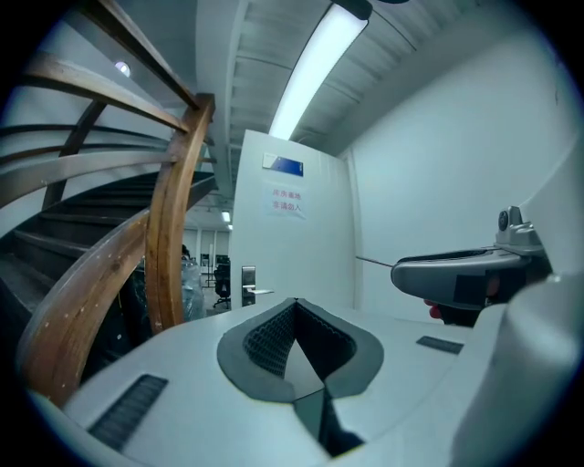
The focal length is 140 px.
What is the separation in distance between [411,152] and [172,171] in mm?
1349

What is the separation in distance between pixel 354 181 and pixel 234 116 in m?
1.329

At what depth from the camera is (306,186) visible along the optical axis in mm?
876

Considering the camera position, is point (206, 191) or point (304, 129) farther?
point (206, 191)

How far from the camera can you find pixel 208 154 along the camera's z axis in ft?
4.796

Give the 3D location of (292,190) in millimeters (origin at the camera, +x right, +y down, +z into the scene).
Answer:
(-5, -265, 831)

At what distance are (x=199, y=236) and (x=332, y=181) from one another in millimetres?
3968

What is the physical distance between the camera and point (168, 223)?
0.529 m

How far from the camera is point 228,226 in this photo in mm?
3494

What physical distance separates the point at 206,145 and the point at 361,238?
1.715 meters

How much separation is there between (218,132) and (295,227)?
120.7cm

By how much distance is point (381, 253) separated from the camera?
799 mm

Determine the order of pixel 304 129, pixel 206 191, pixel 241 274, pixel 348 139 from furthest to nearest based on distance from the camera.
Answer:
pixel 206 191 → pixel 304 129 → pixel 348 139 → pixel 241 274

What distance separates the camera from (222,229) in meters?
3.457

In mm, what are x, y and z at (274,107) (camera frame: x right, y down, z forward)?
(-181, -1201, 1039)

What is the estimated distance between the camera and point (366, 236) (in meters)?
0.914

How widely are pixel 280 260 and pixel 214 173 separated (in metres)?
1.791

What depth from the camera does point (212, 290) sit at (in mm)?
3897

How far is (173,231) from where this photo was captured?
0.553m

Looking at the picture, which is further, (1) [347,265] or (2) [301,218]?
(1) [347,265]

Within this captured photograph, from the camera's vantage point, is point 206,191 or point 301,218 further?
point 206,191

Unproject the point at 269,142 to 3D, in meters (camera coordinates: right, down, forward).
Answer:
(-0.154, -0.593, 0.804)

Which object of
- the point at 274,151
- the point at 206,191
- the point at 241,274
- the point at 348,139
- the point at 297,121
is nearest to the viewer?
the point at 241,274
